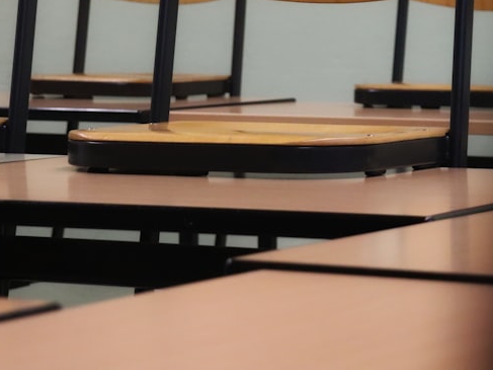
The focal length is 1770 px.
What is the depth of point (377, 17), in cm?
475.0
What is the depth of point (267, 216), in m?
1.81
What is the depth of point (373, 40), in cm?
476.6
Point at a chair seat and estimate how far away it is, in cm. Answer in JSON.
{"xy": [254, 148], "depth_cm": 215.6}
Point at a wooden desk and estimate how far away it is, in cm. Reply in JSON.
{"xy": [159, 211], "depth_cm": 183.5}
